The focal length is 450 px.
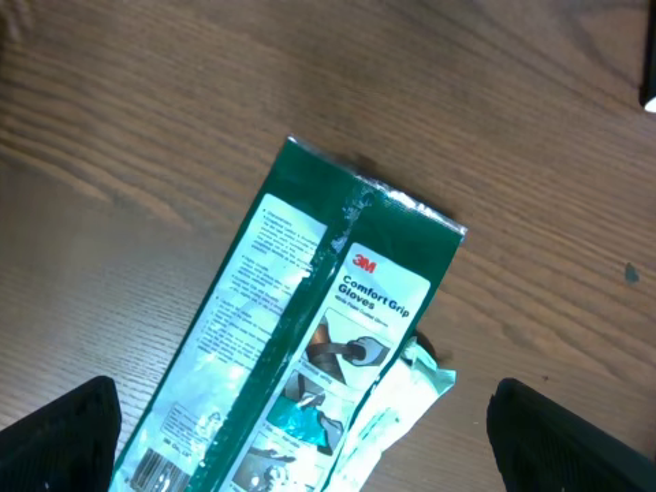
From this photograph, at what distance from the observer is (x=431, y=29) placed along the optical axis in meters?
0.327

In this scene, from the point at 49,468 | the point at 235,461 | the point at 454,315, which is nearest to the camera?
the point at 49,468

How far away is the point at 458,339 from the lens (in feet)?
1.113

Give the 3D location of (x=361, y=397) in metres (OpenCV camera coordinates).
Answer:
(0.022, 0.100, 0.296)

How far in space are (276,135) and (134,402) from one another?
21.7cm

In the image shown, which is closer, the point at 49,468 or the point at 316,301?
the point at 49,468

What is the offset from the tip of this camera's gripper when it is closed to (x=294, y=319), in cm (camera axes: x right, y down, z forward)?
(-1.6, 1.5, 20.4)

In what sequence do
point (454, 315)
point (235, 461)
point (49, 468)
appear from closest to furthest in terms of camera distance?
point (49, 468)
point (235, 461)
point (454, 315)

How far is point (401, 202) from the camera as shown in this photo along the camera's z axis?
12.04 inches

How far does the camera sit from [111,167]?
0.301 metres

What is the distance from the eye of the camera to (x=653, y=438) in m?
0.364

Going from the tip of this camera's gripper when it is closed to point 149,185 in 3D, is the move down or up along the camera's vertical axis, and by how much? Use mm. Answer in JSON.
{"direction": "up", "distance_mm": 77}

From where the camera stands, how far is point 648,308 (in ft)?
1.177

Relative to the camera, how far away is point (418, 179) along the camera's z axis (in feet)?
1.083

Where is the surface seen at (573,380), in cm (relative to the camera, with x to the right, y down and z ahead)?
(18.9, 10.4, 35.3)

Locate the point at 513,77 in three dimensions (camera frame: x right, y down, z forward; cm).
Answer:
(13.6, -12.5, 33.6)

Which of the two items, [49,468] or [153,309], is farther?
[153,309]

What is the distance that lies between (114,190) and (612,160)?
1.216 ft

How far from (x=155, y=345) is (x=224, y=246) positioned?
3.40 inches

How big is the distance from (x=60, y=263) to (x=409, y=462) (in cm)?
29.4

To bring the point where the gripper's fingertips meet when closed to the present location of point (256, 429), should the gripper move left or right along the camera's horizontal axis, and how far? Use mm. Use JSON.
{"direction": "left", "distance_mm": 42}

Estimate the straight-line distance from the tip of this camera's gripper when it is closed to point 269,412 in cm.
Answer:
21.5

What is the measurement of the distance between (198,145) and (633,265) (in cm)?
34.2

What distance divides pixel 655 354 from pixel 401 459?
21.7 centimetres

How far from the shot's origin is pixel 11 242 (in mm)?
294

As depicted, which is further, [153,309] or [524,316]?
[524,316]

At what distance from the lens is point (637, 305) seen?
0.358 m
